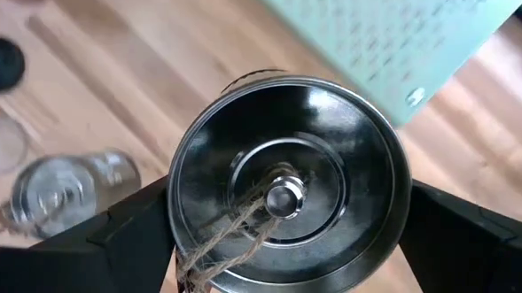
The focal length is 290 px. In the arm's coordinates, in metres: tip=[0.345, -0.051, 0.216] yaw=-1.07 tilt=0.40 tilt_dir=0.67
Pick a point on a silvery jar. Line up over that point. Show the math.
Silvery jar: at (287, 182)
Spot straight below the gripper: (289, 182)
Gap right in the image ≈ -0.001 m
Gap up in the image ≈ 0.004 m
Image right, in the arm's axes = (cos(yaw), sin(yaw)) = (cos(-1.07), sin(-1.07)) = (0.480, -0.877)
Image up, in the arm's axes = (-sin(yaw), cos(yaw)) = (0.877, 0.480)
Move = gap right * image right + gap up * image up = -0.001 * (0.480, -0.877) + 0.004 * (0.877, 0.480) = (0.003, 0.003) m
Goal = tip + move = (0.345, -0.051) + (0.003, 0.003) = (0.348, -0.048) m
Length of the move = sqrt(0.003^2 + 0.003^2) = 0.004 m
Lined up already (within 0.02 m)? 0.004 < 0.02, so yes
